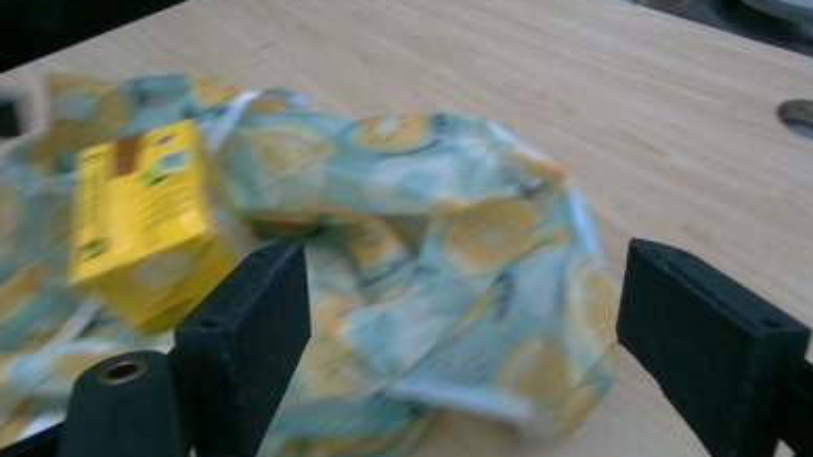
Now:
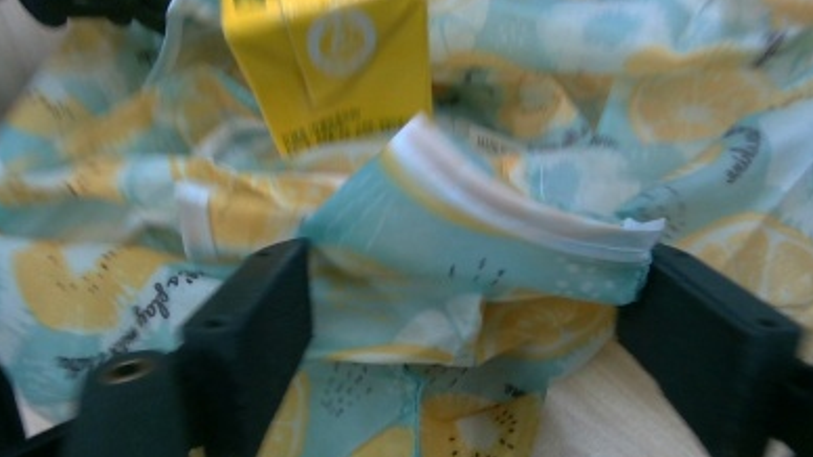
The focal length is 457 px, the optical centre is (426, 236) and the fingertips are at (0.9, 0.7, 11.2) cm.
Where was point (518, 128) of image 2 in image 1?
[360, 259]
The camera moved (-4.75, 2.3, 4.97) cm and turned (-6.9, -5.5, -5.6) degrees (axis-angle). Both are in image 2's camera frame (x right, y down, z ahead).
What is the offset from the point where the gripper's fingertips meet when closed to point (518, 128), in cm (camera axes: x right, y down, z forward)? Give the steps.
In image 1: (360, 259)
Lens distortion: small
Corrected for the turn = (360, 259) rotated by (6.9, 5.5, 5.6) degrees = (405, 200)
Parallax in x = 405 - 518 = -113 px
Pixels from centre = 405 - 426 = -21 px
Depth = (focal length * move right - pixels from centre * move ahead) / parallax = (457 * (-4.75) - (-21) * 4.97) / (-113) = (-2170.75 - (-104.37)) / (-113) = -2066.38 / (-113) = 18.3 cm
Right of the camera = (x - centre x) * depth / focal length = (518 - 426) * 18.3 / 457 = 3.7 cm
Down from the camera = (y - centre y) * depth / focal length = (128 - 236) * 18.3 / 457 = -4.3 cm
From the fingertips = (right, down, depth) - fingertips = (3.7, -4.3, 18.3) - (0.9, 0.7, 11.2) = (2.8, -5.0, 7.1) cm
Would the fingertips close on that exact spot? no
